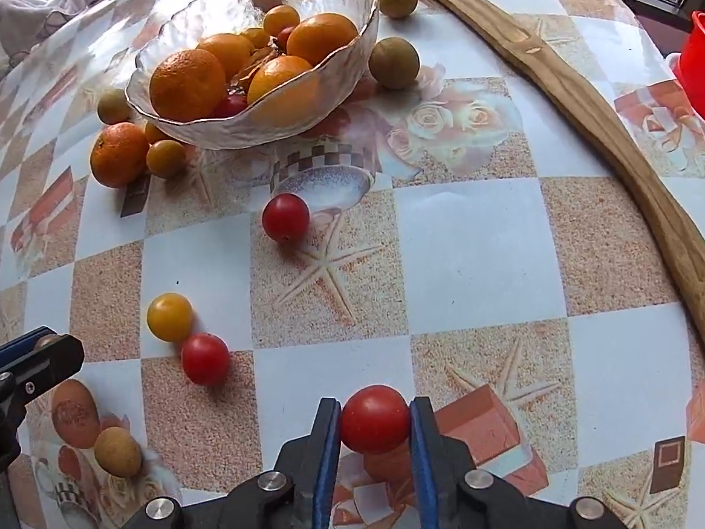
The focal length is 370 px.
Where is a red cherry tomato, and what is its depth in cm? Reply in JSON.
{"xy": [376, 421], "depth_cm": 10.6}
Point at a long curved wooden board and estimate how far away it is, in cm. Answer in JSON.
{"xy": [564, 90], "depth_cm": 13.9}
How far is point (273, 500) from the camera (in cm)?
6.8
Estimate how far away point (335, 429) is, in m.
0.102
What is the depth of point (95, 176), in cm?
15.6
